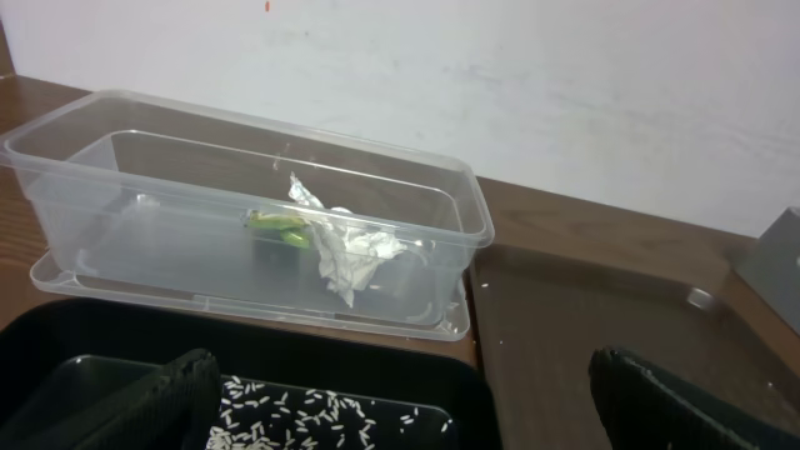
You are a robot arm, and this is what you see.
In this image, the depth of the black tray @ (81, 345) is roughly 9.7 inches.
Relative to the jaws, the side-to-side position of the black tray @ (81, 345) is 7.7 inches to the left.
